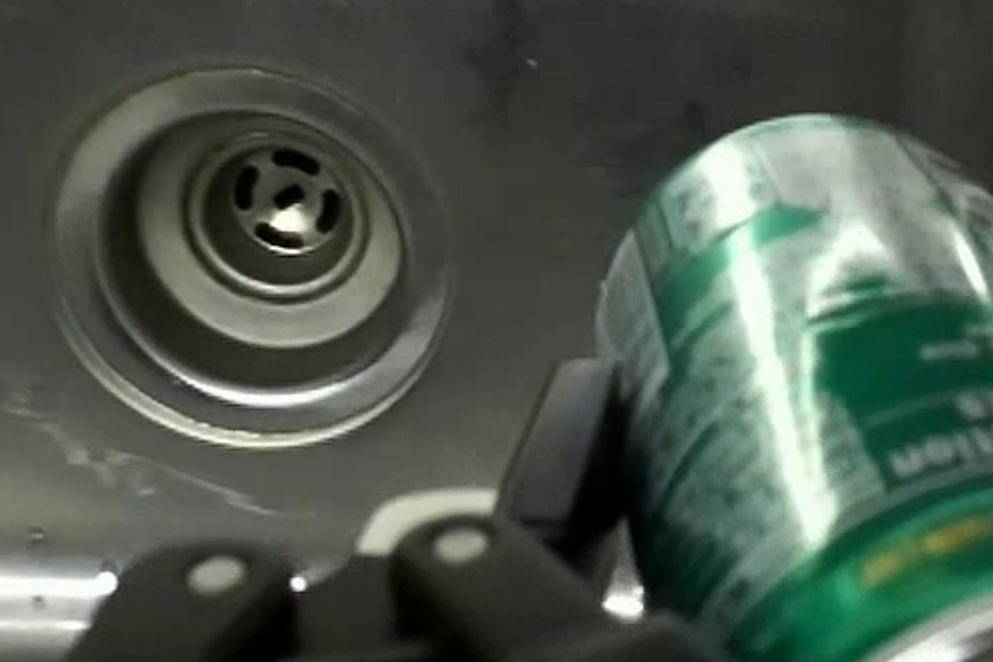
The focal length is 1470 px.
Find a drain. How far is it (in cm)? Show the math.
Position in the image: (252, 246)
Opposite edges: (55, 256), (447, 256)
Size in the image = 447 - 55 = 392 px
Physical size ~ 11.4 cm
Distance from the camera = focal length * physical size / size in the image = 1470 * 11.4 / 392 = 42.8 cm
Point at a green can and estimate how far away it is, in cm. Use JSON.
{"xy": [975, 554], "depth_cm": 11.0}
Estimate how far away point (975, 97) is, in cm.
37.7
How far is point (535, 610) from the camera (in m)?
0.106
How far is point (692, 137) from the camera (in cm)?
40.1
